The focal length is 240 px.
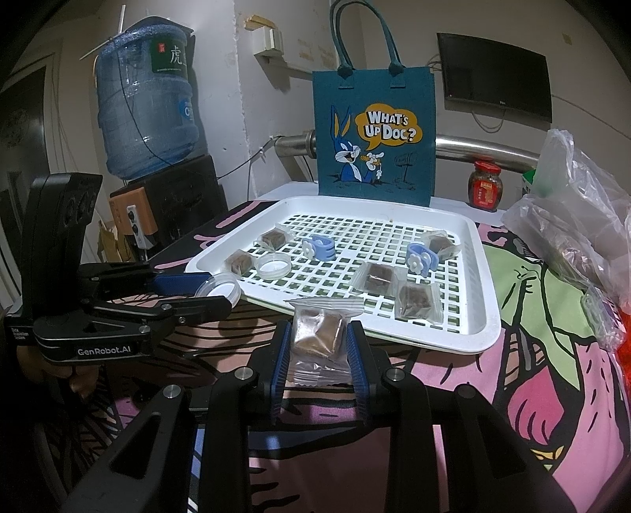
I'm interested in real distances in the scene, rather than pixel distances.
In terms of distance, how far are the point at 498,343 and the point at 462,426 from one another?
16.7 centimetres

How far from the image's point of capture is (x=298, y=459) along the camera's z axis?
0.374 feet

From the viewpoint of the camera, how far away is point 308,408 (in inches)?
5.79

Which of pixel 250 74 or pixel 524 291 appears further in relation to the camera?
pixel 250 74

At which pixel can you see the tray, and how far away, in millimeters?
(489, 315), 152 millimeters

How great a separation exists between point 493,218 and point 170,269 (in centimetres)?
59.9

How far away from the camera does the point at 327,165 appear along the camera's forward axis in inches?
20.37

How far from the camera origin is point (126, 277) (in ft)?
0.50

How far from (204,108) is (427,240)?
657 millimetres

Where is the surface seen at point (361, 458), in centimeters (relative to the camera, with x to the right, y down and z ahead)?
(2.7, 11.8, 11.1)

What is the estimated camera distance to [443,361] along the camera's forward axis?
16.4 centimetres

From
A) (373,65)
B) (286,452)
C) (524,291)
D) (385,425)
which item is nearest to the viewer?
(385,425)

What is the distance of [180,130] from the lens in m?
0.43

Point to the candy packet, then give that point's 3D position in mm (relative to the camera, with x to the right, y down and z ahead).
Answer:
(318, 336), at (0, 33, 110)

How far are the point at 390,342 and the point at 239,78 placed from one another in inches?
24.77

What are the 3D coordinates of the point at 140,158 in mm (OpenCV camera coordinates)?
(-386, -233, 388)

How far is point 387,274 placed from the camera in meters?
0.22

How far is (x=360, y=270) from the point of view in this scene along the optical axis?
0.775 ft

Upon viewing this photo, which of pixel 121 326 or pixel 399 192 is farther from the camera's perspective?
pixel 399 192
